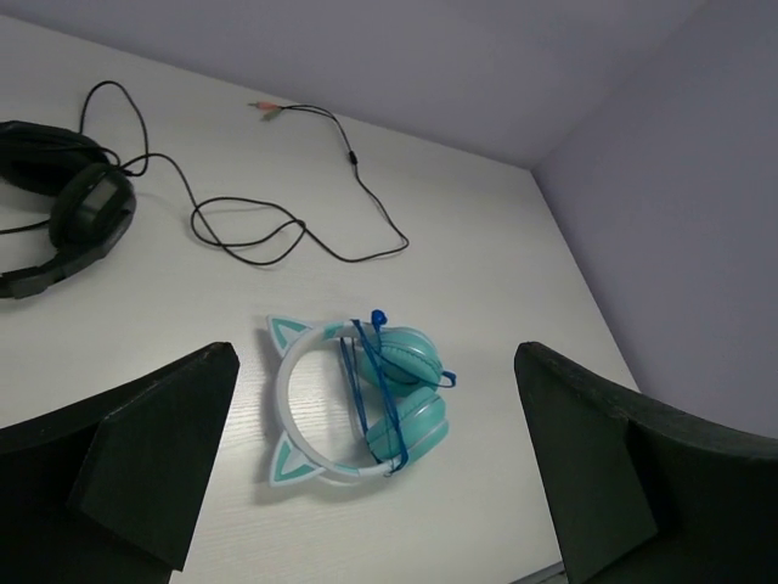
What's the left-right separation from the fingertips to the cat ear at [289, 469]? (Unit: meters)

Left 0.084 meters

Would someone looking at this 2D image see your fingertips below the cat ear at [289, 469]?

No

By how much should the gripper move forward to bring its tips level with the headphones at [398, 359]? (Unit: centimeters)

17.8 centimeters

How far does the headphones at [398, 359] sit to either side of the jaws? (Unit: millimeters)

Right 12 millimeters

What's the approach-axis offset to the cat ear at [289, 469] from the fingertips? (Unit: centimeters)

6.4 centimeters

